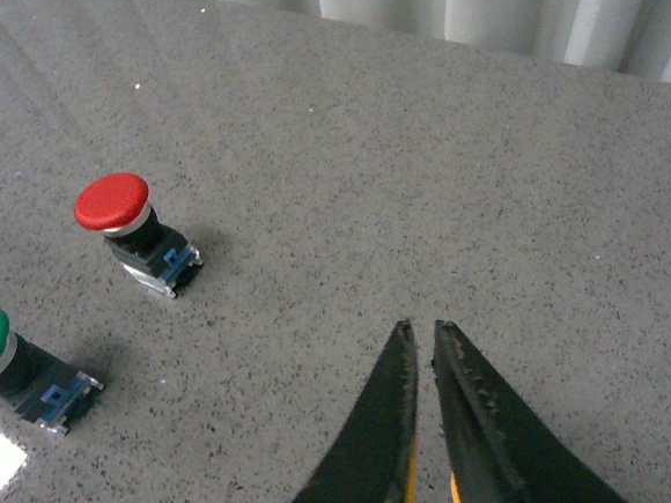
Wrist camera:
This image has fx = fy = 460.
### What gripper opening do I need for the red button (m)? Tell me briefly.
roughly 0.038 m

